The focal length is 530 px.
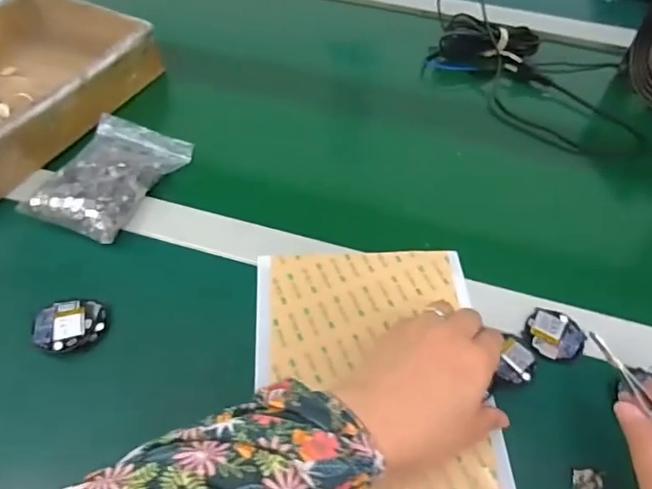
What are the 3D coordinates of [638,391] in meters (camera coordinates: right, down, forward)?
(0.180, 0.085, 0.303)

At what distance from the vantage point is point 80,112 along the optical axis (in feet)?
1.71

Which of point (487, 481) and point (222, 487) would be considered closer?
point (222, 487)

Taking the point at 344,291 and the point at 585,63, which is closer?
the point at 344,291

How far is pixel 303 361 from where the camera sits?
39.4 cm

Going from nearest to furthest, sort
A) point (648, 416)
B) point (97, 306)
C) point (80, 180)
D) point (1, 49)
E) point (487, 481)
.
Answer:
point (648, 416)
point (487, 481)
point (97, 306)
point (80, 180)
point (1, 49)

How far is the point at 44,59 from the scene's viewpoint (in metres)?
0.60

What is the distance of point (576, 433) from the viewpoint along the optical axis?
14.50 inches

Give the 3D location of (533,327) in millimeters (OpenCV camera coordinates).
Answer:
(161, 65, 408)

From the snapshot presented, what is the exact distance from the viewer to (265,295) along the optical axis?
425 mm

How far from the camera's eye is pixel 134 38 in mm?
558

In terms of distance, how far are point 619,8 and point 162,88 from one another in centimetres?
63.7

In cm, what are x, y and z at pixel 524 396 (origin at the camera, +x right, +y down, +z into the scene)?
(14.4, 11.0, 38.0)

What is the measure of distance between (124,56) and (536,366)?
0.49 m

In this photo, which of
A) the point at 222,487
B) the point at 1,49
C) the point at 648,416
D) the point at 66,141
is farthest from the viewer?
the point at 1,49

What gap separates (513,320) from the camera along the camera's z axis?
1.366 ft

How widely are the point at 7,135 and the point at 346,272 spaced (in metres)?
0.32

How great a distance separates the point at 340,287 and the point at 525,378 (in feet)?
0.51

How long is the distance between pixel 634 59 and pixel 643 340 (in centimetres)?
36.2

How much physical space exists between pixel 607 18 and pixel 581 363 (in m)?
0.59

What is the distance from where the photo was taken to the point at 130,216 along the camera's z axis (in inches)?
18.28

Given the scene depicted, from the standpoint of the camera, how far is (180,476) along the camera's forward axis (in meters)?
0.25

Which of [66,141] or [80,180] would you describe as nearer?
[80,180]
